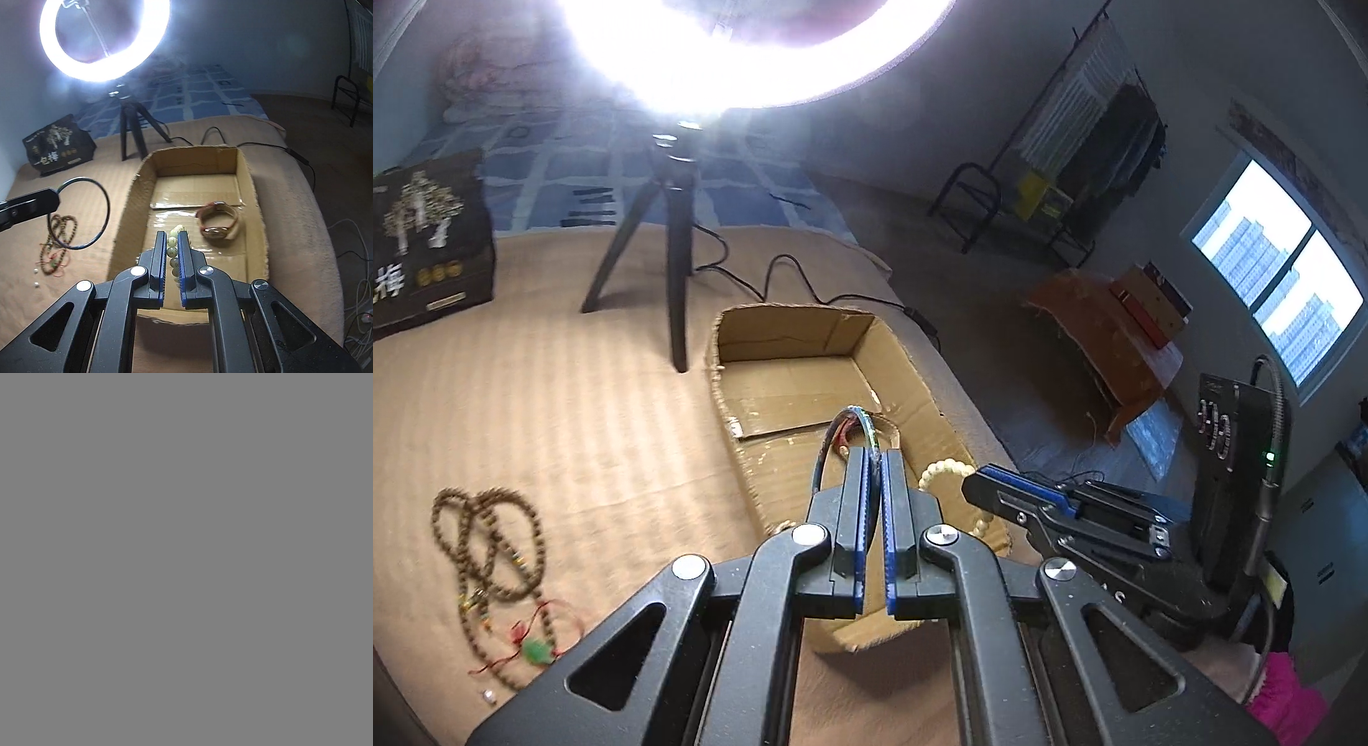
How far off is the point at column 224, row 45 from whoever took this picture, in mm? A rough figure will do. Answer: Approximately 1074 millimeters.
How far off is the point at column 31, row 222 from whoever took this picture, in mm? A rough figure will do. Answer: Approximately 328 millimeters.
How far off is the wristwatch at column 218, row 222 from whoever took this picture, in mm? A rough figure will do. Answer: Approximately 264 millimeters.
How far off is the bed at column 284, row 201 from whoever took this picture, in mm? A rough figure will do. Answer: Approximately 276 millimeters.
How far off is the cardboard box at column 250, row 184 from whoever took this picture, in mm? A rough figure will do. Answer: Approximately 238 millimeters.
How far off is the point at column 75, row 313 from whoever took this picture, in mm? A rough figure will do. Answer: Approximately 43 millimeters.
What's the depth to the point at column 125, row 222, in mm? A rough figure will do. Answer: Approximately 229 millimeters.
